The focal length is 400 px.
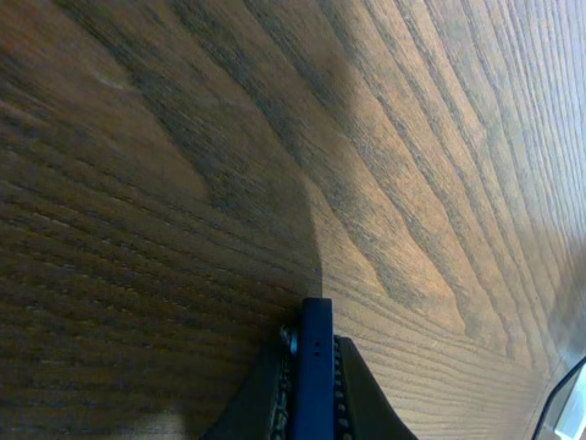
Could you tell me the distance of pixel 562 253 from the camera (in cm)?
26.9

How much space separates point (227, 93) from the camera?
7.3 centimetres

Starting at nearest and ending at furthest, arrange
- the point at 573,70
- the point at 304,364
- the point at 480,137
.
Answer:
the point at 304,364 → the point at 480,137 → the point at 573,70

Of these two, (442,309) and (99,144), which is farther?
(442,309)

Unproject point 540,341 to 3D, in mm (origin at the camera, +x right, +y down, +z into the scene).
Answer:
(199, 98, 307)

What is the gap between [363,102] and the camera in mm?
96

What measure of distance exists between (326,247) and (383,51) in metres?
0.051

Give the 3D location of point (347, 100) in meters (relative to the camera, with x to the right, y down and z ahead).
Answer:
(0.013, -0.028, 0.093)

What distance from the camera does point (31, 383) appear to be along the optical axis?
0.066 metres

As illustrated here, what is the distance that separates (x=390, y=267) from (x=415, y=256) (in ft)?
0.047

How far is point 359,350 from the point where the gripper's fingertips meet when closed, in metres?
0.039

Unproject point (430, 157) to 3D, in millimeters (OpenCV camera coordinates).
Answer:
(43, -20, 123)

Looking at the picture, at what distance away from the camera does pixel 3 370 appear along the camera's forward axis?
6.3 centimetres

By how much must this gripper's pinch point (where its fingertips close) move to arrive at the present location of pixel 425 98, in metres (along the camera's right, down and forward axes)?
(0.035, -0.069, 0.017)

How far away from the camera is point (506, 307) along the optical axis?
0.721ft

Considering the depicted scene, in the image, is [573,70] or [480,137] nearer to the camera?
[480,137]

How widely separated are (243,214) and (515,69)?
4.90 inches

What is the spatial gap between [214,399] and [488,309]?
163 mm

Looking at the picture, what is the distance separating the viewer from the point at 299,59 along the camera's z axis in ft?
0.266

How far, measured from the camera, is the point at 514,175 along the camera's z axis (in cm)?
17.2

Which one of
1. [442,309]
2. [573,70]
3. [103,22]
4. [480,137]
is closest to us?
[103,22]

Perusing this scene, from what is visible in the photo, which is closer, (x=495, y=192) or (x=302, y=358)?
(x=302, y=358)

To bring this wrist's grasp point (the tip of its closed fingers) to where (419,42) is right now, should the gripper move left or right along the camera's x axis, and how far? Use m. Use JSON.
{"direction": "right", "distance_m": 0.030}

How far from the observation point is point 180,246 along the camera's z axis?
0.076 meters

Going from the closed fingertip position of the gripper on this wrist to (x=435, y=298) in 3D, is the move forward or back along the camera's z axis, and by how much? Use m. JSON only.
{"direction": "forward", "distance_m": 0.060}

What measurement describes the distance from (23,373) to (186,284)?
0.029 metres

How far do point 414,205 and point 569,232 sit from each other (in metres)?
0.212
